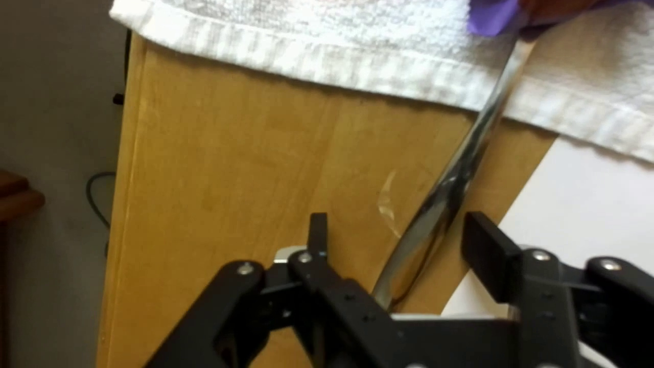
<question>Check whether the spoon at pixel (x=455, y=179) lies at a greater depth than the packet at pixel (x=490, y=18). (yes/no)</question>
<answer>Yes.</answer>
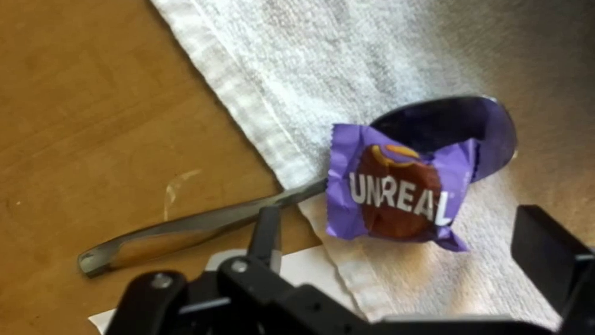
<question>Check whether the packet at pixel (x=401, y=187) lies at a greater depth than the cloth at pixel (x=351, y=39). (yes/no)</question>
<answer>No.</answer>
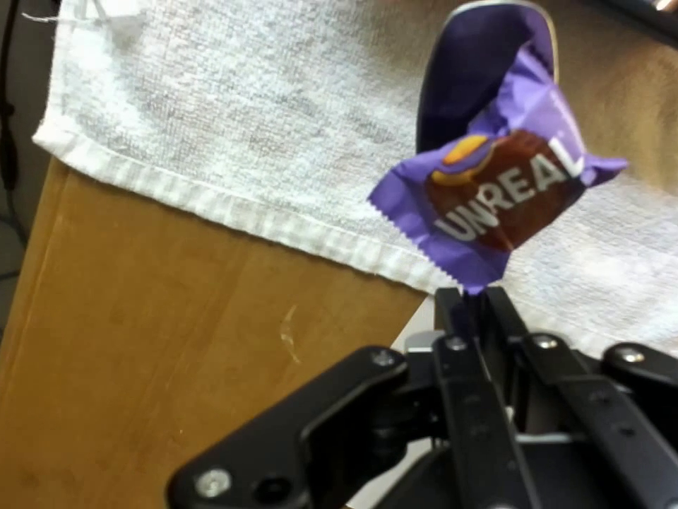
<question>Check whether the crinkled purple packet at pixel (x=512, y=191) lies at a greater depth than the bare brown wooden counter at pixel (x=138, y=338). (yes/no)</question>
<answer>No.</answer>
